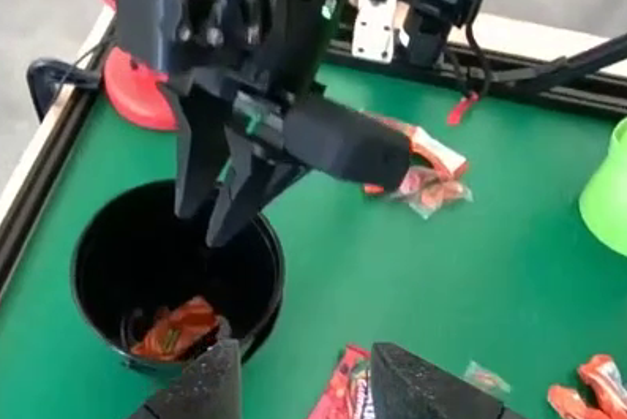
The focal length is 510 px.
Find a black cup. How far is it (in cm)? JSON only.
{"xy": [147, 266], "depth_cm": 44.9}
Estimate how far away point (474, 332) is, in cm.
47.5
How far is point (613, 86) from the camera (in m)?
0.657
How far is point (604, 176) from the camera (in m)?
0.524
